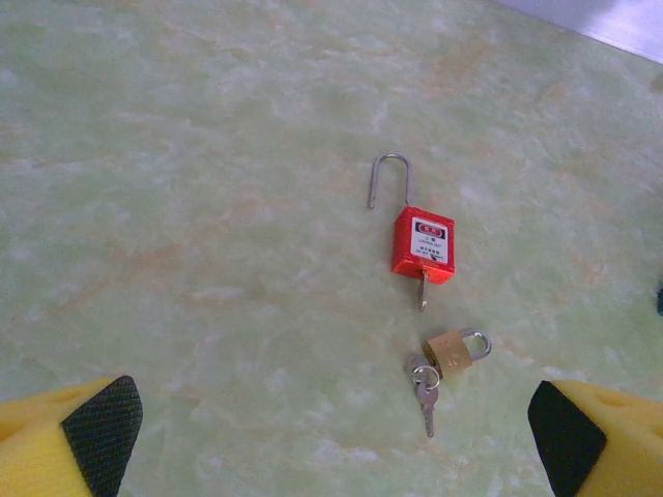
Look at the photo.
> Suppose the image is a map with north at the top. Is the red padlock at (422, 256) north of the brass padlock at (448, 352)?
yes
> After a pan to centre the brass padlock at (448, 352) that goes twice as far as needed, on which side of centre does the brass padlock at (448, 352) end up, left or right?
left
